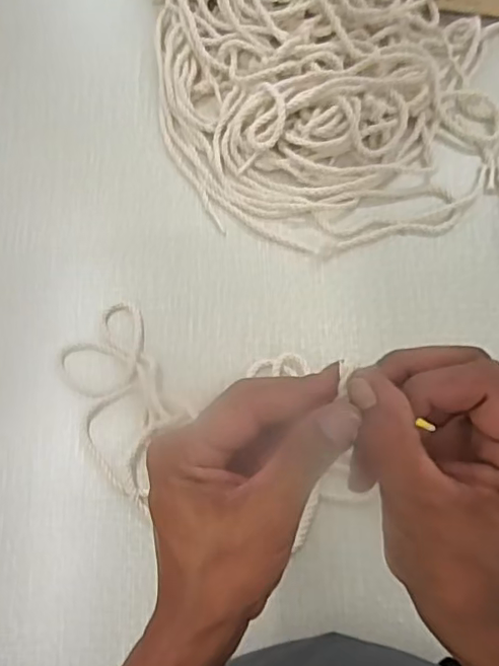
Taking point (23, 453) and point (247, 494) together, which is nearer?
point (247, 494)

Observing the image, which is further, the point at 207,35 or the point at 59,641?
the point at 207,35

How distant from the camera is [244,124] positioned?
24.81 inches

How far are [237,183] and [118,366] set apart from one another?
0.233 metres

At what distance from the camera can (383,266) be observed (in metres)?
0.608

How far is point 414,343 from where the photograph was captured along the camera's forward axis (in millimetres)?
586

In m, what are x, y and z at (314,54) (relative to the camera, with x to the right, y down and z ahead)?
(0.065, -0.296, 0.665)

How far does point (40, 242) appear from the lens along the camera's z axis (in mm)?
578

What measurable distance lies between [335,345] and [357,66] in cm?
30.4

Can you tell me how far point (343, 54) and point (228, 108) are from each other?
0.138 m

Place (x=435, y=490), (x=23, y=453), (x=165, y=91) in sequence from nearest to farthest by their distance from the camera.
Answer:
(x=435, y=490), (x=23, y=453), (x=165, y=91)

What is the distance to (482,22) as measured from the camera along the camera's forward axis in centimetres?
72.9

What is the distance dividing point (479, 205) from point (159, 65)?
37.1 centimetres

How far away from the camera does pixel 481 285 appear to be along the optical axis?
24.27 inches

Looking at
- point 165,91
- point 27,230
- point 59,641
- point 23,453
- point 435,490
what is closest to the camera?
point 435,490

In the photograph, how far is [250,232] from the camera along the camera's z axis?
0.610 m

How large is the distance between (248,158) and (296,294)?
0.155 m

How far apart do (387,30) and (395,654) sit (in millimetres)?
622

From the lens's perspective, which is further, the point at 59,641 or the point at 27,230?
the point at 27,230

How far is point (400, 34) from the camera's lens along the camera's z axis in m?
0.690

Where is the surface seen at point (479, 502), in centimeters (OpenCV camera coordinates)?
(9.0, 6.9, 24.0)

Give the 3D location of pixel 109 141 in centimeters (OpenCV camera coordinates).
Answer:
(-15.7, -20.8, 63.6)

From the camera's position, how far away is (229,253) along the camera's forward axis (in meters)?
0.599
